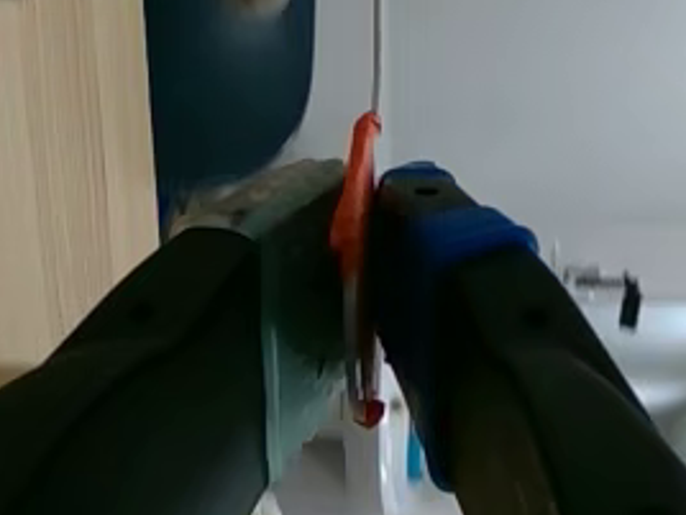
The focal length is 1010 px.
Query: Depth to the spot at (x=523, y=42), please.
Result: 1.788 m.
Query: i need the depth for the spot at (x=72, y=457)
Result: 0.074 m.
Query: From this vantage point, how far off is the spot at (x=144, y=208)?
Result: 0.545 m.
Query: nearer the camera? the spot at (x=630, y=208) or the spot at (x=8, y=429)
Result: The spot at (x=8, y=429).
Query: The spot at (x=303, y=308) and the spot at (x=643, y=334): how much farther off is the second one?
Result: 2.653 m.
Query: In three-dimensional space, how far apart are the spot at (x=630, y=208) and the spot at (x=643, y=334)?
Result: 0.436 m.
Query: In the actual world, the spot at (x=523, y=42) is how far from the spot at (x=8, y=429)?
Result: 1.794 m.
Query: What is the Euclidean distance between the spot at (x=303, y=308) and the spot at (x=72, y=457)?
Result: 0.041 m.
